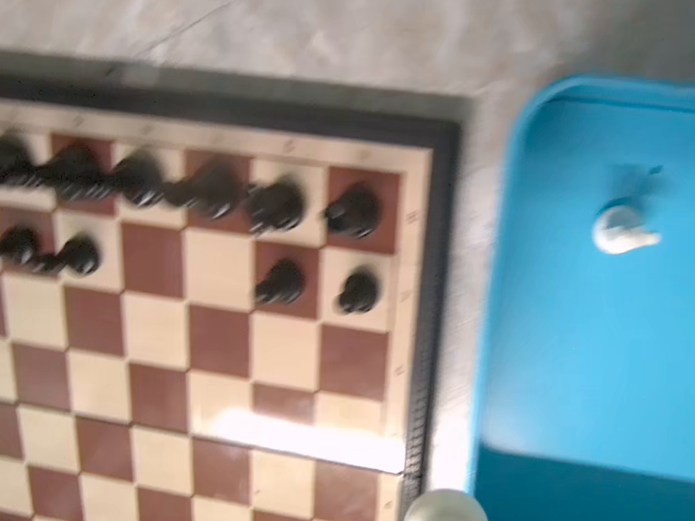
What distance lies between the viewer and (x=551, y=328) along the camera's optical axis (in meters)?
0.188

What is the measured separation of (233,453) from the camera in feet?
0.760

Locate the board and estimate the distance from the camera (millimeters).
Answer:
(154,392), 240 millimeters

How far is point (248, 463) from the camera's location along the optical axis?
0.230 m

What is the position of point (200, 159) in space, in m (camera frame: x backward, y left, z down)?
(-0.215, 0.058, -0.038)

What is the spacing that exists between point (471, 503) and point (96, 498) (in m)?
0.238

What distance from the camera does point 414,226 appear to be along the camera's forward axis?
0.188 m

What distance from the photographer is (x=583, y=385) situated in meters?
0.186

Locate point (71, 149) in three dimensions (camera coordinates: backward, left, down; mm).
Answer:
(-232, 113, -42)

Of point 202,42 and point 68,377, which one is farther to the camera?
point 68,377

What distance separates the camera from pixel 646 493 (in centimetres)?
18.2

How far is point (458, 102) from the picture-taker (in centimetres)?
19.2

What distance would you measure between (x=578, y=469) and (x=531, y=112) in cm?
15.4

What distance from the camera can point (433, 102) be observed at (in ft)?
0.640

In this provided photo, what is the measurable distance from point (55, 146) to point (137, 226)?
46 millimetres

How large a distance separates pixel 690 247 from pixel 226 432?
0.221 m

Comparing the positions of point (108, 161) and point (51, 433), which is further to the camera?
point (51, 433)

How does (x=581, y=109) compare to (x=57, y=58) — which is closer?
(x=581, y=109)
